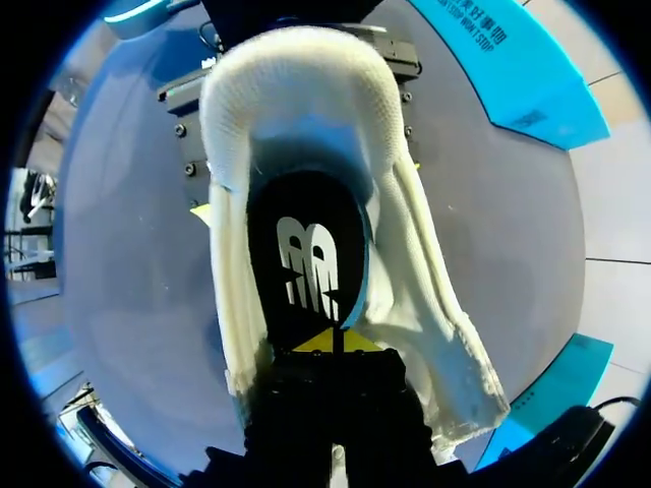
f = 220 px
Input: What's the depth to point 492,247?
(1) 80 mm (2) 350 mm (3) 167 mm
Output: 3
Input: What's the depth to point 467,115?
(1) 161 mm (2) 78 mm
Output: 1
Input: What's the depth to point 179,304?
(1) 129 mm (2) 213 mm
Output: 1
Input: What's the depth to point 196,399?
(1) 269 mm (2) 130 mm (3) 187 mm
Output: 2
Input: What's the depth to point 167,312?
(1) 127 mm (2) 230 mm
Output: 1
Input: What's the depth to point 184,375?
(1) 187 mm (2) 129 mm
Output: 2
